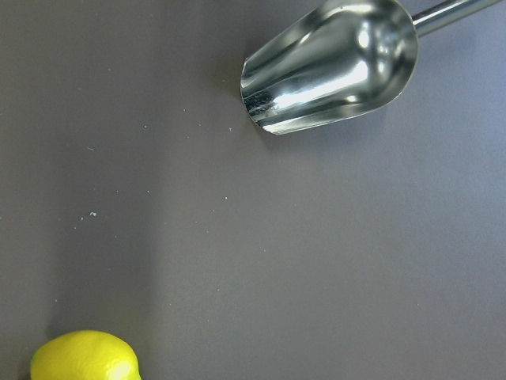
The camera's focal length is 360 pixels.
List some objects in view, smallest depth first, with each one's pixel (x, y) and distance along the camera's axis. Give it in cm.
metal scoop: [343, 59]; 30.5 cm
yellow lemon: [86, 355]; 30.7 cm

